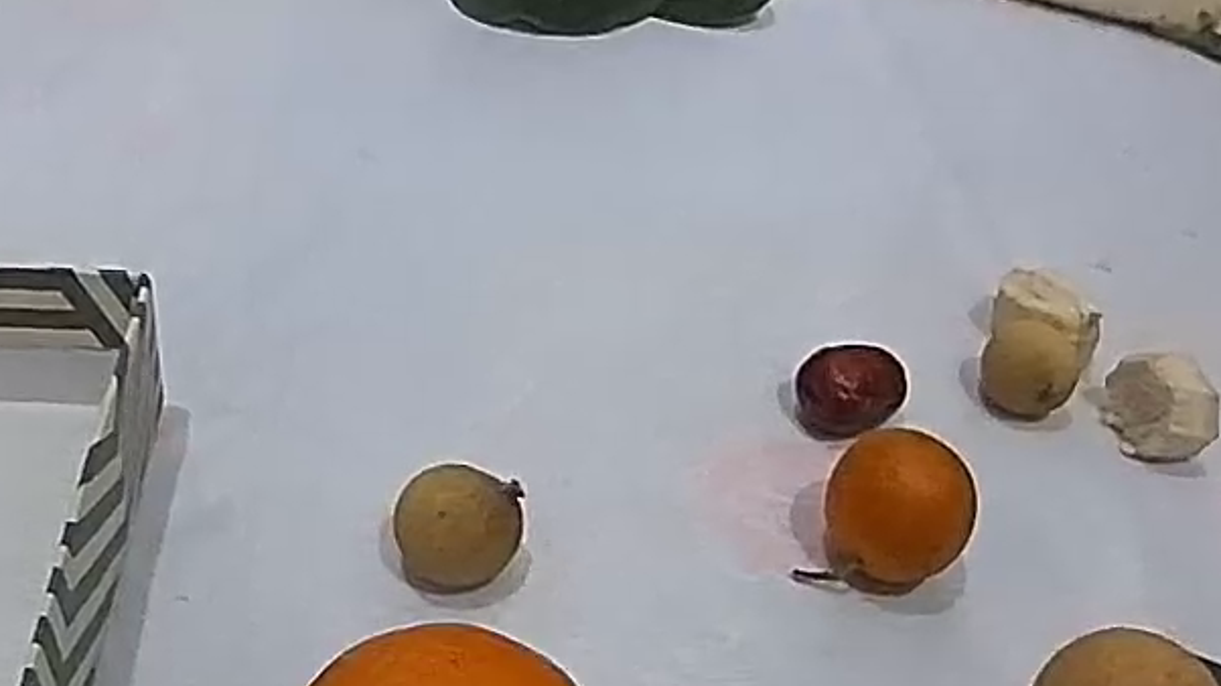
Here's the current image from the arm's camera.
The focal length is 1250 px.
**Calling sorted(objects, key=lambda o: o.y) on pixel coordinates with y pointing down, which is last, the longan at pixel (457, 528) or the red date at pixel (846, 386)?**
the longan

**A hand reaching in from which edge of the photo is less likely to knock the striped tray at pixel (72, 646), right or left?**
right

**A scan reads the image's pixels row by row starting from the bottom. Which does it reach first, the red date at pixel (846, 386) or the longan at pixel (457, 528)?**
the longan

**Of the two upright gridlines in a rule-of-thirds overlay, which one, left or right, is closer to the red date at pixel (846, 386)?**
right

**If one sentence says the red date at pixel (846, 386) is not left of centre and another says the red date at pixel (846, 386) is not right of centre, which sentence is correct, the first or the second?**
the first

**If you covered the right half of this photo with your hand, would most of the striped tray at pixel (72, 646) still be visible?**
yes

